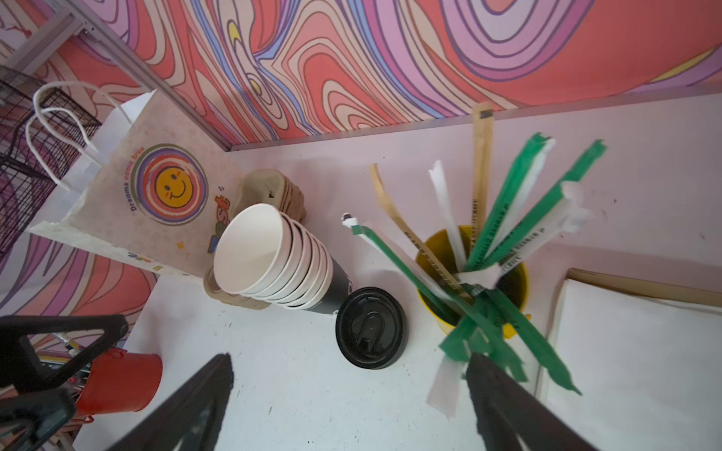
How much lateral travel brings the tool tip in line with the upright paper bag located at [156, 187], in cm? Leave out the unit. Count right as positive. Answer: -28.7
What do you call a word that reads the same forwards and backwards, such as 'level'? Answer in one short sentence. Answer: It is called a palindrome.
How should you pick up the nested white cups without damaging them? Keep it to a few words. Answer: Grip gently; don't crush them.
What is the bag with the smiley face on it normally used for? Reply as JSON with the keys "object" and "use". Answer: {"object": "paper bag", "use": "carrying purchases or other items"}
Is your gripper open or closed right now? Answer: It looks open.
